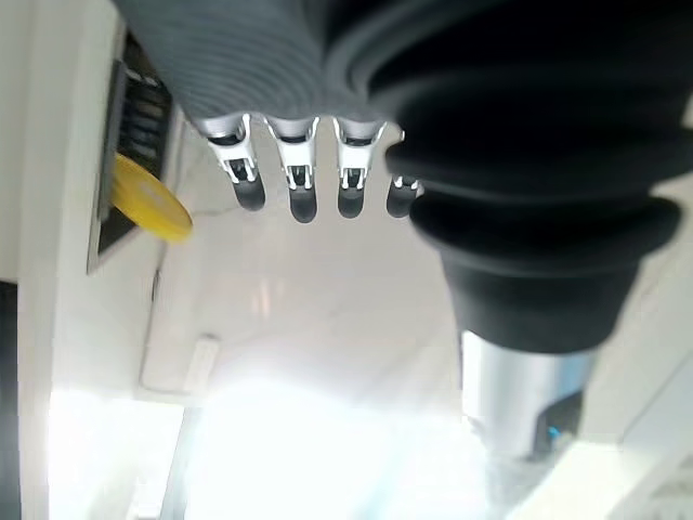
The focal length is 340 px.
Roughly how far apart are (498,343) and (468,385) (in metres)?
0.020

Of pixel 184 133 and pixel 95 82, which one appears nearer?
pixel 95 82

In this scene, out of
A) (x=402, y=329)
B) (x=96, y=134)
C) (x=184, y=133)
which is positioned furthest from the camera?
(x=402, y=329)

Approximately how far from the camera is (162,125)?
2.083ft

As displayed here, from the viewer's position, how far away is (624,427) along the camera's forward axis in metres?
1.276

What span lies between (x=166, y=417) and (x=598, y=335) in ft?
4.264

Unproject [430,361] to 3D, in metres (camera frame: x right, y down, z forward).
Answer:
(0.272, 0.286, 1.180)

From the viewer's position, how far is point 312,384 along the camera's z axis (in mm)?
1150

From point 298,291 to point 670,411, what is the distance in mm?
1314

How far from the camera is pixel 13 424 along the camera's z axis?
41.6cm

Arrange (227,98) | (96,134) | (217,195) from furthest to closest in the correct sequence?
(217,195), (96,134), (227,98)

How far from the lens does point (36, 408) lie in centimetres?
42.0

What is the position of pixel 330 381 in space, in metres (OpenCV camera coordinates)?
(-0.076, 0.351, 1.158)

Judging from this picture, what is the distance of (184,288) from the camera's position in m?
0.928

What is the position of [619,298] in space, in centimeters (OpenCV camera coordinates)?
(4.8, 0.3, 6.1)

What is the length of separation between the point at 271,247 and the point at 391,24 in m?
0.917

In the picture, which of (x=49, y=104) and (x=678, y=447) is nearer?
(x=49, y=104)

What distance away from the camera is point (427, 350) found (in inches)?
45.53

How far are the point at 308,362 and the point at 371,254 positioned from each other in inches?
16.65

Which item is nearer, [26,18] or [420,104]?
[420,104]

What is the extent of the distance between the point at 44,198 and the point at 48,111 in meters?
0.082

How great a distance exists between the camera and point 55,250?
1.145 feet

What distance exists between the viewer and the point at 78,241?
39.7 cm
